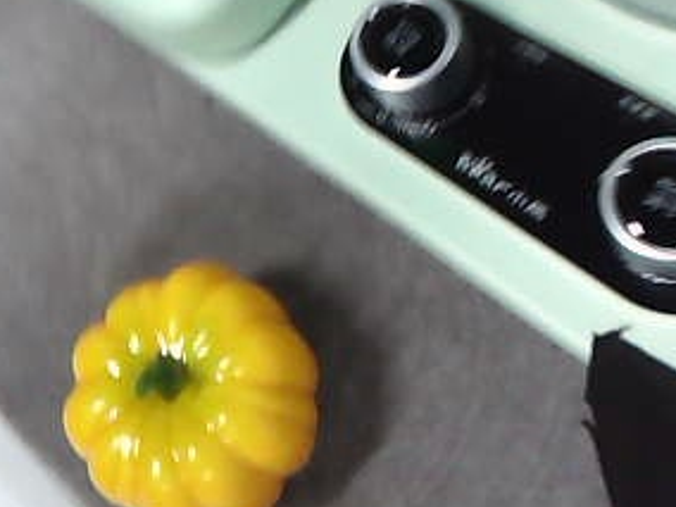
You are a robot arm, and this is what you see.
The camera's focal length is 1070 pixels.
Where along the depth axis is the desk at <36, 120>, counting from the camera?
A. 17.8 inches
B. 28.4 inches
A.
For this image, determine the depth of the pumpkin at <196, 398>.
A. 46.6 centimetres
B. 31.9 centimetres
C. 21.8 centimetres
B.
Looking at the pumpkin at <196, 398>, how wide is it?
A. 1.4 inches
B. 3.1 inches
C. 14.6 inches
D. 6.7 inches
B.
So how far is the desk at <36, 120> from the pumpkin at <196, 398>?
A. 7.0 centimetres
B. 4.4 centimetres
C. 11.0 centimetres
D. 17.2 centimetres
D.
